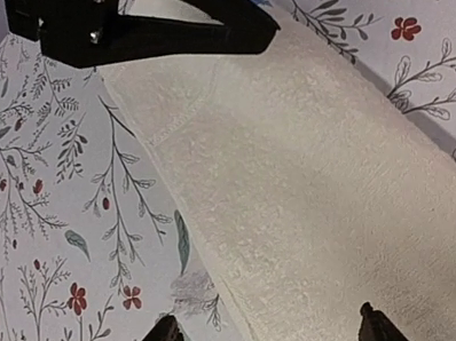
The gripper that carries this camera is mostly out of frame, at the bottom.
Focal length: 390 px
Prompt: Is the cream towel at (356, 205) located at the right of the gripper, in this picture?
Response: yes

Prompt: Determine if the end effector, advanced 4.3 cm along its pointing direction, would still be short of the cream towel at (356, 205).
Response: yes

